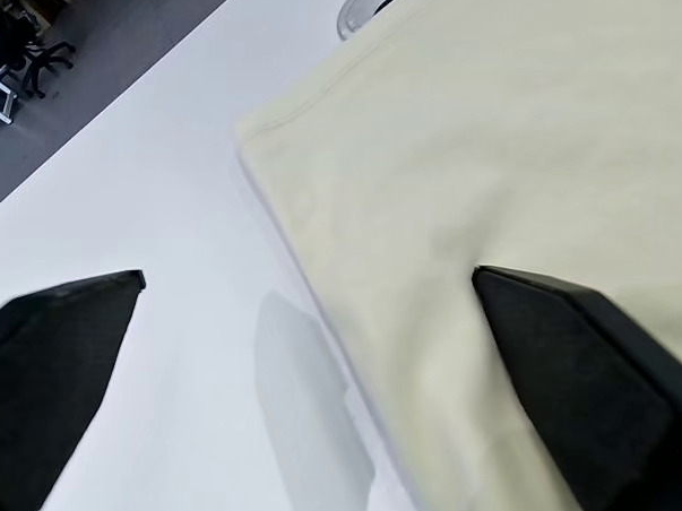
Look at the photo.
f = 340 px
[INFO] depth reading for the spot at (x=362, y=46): 17.1cm
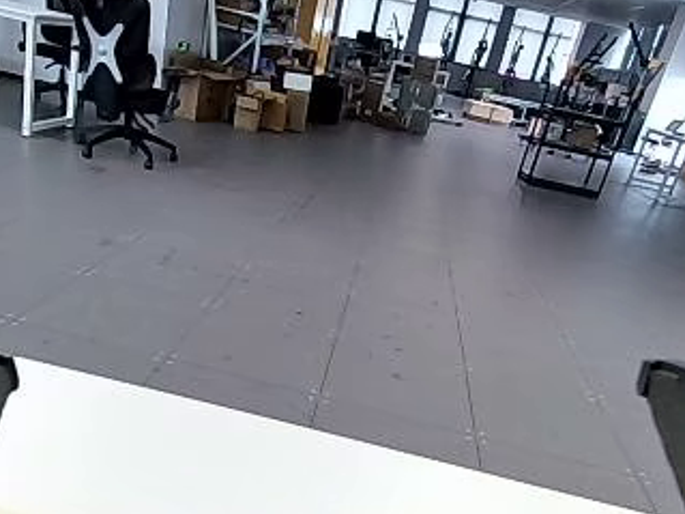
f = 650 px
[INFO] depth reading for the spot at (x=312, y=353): 201.0cm
